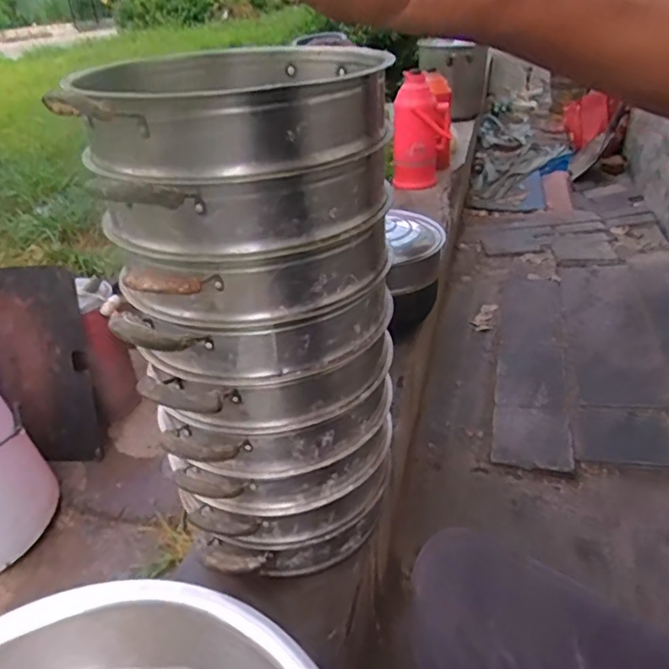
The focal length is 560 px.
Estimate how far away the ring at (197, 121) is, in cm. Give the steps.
Edge pixels: (43, 96), (395, 61)
True size ~ 35.9 cm
Size in the image = sqrt((395 - 43)**2 + (96 - 61)**2) = 354 px
Distance = focal length * true size / size in the image = 560 * 35.9 / 354 = 56.8 cm
